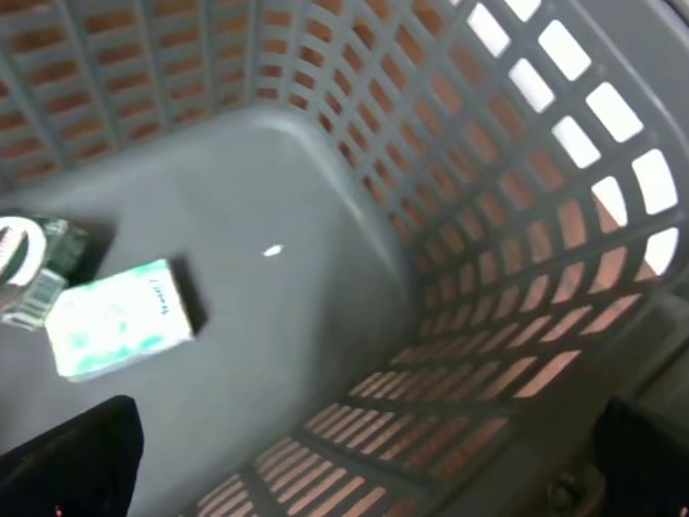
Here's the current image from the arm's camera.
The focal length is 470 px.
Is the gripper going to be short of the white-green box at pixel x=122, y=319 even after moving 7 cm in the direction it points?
Yes
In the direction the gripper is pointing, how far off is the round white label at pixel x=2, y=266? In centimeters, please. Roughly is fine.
About 15 cm
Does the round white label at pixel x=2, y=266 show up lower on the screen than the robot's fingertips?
No
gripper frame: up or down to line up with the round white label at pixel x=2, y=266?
Down
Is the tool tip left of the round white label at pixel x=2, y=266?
No
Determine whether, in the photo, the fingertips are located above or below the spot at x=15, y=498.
Above
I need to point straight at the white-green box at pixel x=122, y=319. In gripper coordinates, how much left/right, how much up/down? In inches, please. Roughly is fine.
Left by 6 in, down by 3 in
